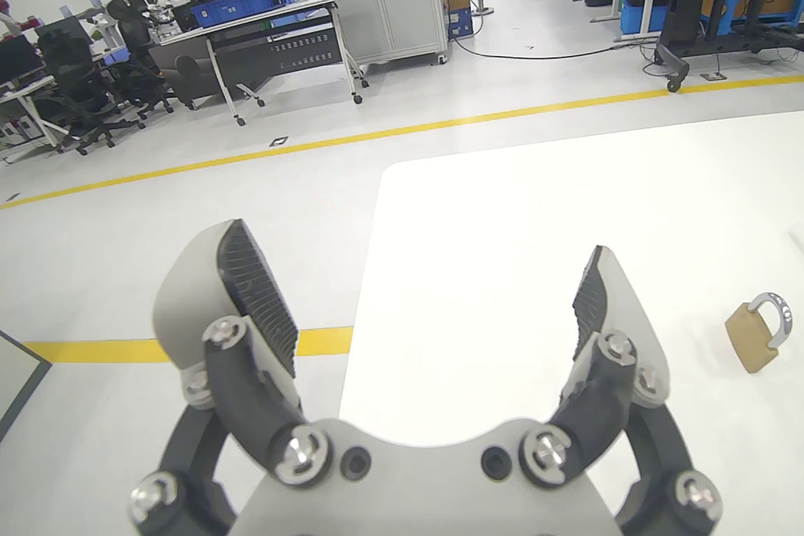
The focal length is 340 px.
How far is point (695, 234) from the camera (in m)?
0.343
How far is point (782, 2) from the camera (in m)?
2.028
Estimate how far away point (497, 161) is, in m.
0.491
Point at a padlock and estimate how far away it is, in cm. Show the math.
Position in the image: (746, 328)
Edge pixels: (746, 303), (777, 354)
Size in the image = √((777 − 746)² + (354 − 303)²) = 60 px
True size ≈ 4.1 cm
Depth = focal length × true size ÷ size in the image = 340 × 4.1 ÷ 60 = 23.2 cm
